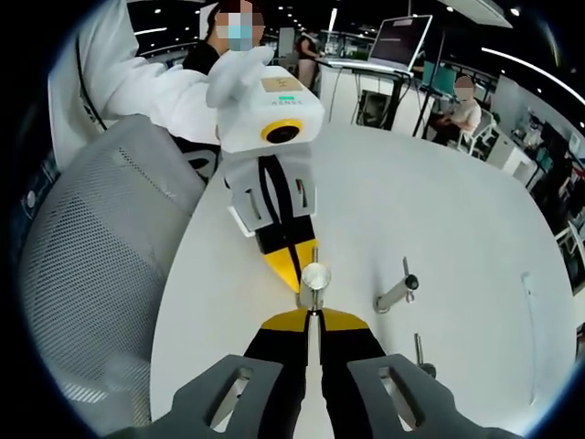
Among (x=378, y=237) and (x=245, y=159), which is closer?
(x=245, y=159)

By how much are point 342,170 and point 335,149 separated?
7.1 centimetres

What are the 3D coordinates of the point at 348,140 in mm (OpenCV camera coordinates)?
(96, -179, 381)

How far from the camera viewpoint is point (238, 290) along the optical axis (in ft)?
0.577

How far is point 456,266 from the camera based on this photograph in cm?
19.8

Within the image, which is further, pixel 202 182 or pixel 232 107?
pixel 202 182

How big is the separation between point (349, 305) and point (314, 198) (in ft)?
0.351

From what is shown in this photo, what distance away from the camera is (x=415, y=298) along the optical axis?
174 mm

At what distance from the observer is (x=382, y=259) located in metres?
0.205

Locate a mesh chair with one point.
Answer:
(83,265)

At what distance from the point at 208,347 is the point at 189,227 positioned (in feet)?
0.497

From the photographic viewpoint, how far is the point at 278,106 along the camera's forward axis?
0.093m

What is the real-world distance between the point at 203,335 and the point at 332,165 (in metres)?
0.300

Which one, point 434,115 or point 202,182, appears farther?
point 434,115

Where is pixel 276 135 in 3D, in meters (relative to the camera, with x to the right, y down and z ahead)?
(-0.017, -0.056, 0.114)

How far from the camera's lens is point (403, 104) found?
58.28 inches

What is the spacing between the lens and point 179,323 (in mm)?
146

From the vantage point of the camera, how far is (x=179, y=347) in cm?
13.0
